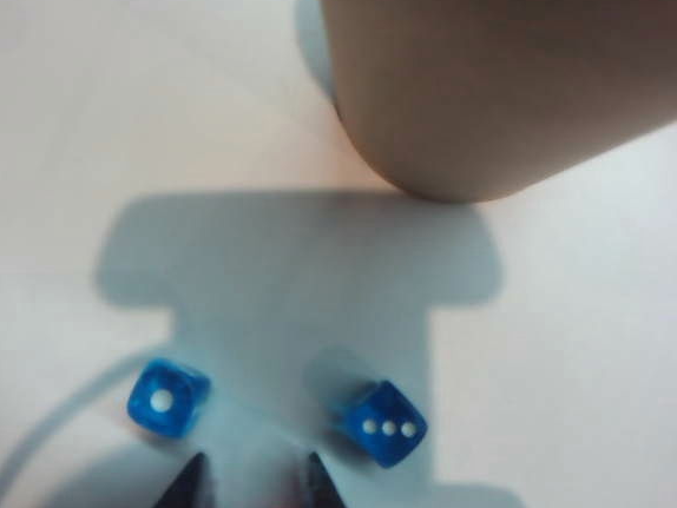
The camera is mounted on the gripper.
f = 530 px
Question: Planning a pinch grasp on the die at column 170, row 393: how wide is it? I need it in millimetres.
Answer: 13 millimetres

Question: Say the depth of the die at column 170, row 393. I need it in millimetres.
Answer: 99 millimetres

